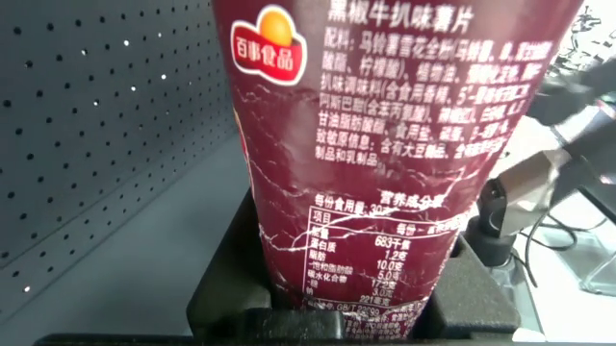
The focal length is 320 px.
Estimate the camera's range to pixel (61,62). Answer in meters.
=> 0.269
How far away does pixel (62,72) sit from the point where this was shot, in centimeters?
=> 27.2
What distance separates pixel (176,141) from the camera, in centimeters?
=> 44.9
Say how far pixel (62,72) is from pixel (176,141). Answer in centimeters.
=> 18.4
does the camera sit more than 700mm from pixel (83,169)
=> No.
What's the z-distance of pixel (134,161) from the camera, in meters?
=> 0.382
